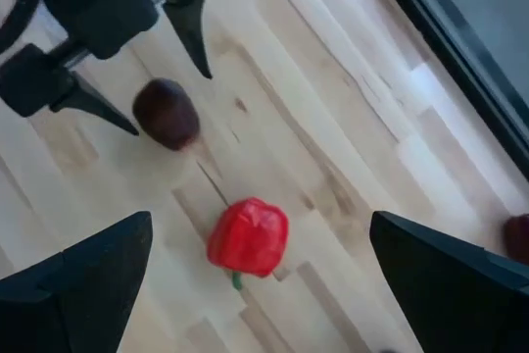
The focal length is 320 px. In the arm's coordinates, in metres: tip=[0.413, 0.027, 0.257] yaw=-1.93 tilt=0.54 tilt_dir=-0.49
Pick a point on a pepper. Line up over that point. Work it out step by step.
Pepper: at (251, 234)
Going straight down, the gripper lands at: (236, 232)
Offset right in the picture ≈ 0.015 m
Offset up in the picture ≈ -0.003 m
Picture right, in the arm's axes = (cos(yaw), sin(yaw)) = (cos(-1.93), sin(-1.93)) = (-0.352, -0.936)
Picture up, in the arm's axes = (-sin(yaw), cos(yaw)) = (0.936, -0.352)
Move = offset right × picture right + offset up × picture up = 0.015 × (-0.352, -0.936) + (-0.003) × (0.936, -0.352) = (-0.008, -0.013) m
Target = tip + move = (0.413, 0.027) + (-0.008, -0.013) = (0.405, 0.014) m
Distance to move = √((-0.008)² + (-0.013)²) = 0.015 m
Lined up before moving (within 0.02 m)? 0.015 < 0.02, so yes
